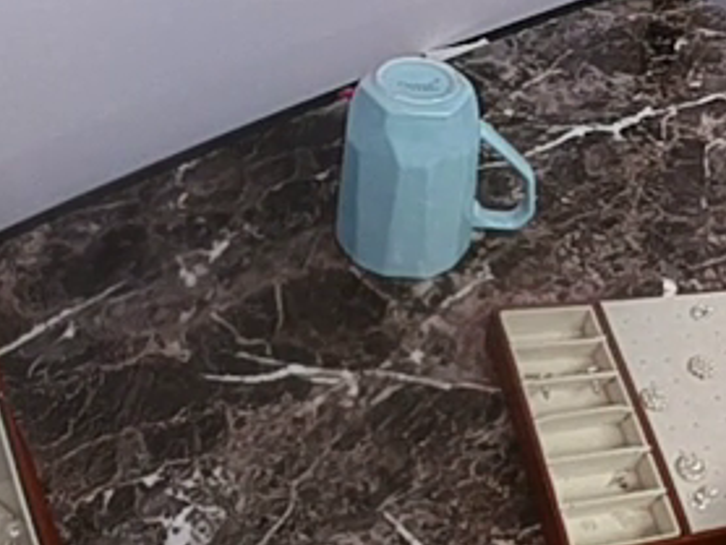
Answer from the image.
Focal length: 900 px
Looking through the camera, the spot at pixel x=163, y=194 is about 57.5 cm away.
Comparing how far the spot at pixel x=541, y=486 and the spot at pixel x=160, y=61 are from the camera, the nearer is the spot at pixel x=541, y=486.
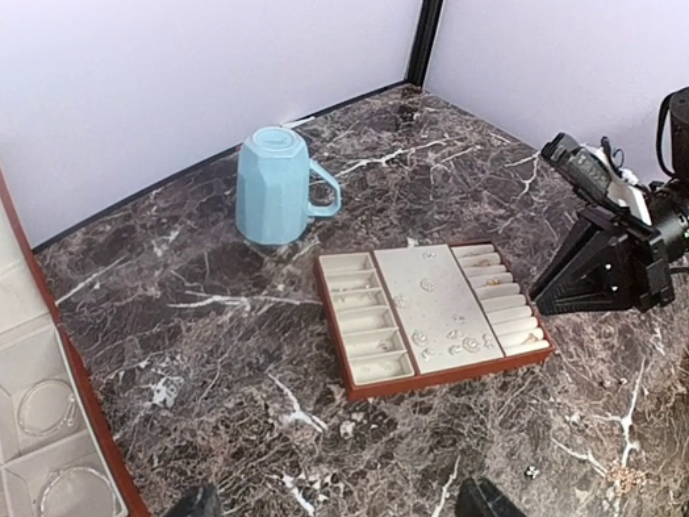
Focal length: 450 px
Looking through the camera, the spot at pixel x=3, y=203 is about 25.9 cm away.
Comparing how far the spot at pixel x=566, y=257 and the spot at pixel x=660, y=29 are from the camera, the nearer is the spot at pixel x=566, y=257.
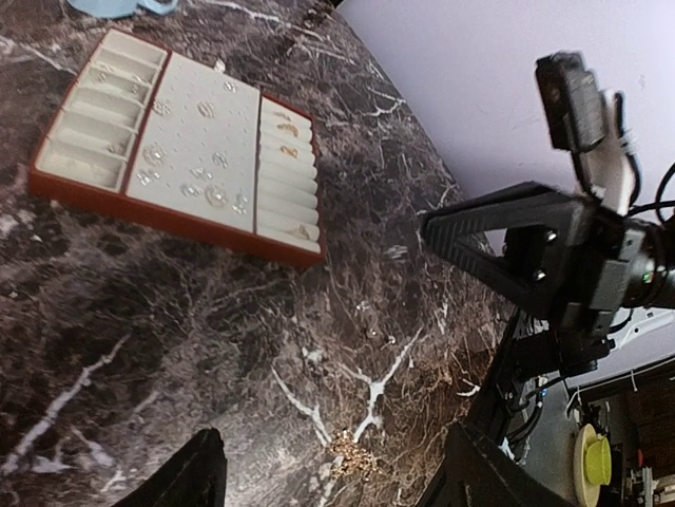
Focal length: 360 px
Looking through the camera, the spot at pixel x=340, y=31 is about 55.7 cm away.
Comparing how far the spot at pixel x=83, y=29 and the spot at pixel x=506, y=207 are from the camera, the nearer is the spot at pixel x=506, y=207.
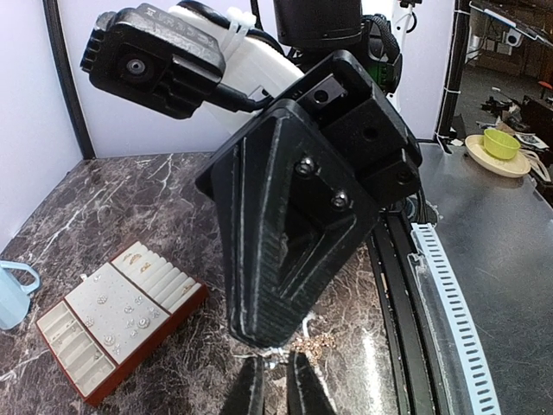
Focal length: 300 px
Looking through the camera, the spot at pixel x=270, y=86 is about 12.8 cm away.
Comparing how far the spot at pixel x=252, y=207 and the spot at pixel x=513, y=254 are from the camera, the nearer is the spot at pixel x=252, y=207.
